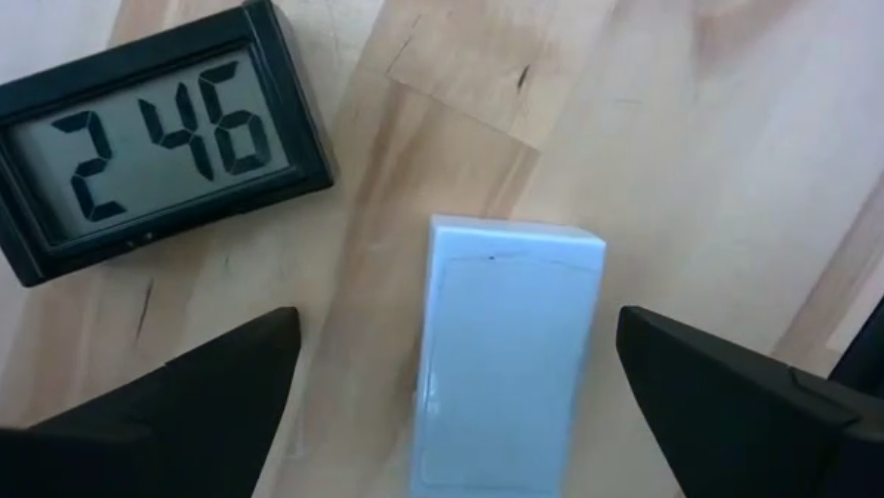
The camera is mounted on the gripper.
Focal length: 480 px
Using the black digital clock seen at [139, 137] as the anchor, which vertical direction in the image is the pale blue-white box seen at [504, 356]? Answer up or down.
Down

So in this shot, is the black digital clock seen at [139, 137] right or left of the pale blue-white box seen at [504, 356]?
Left

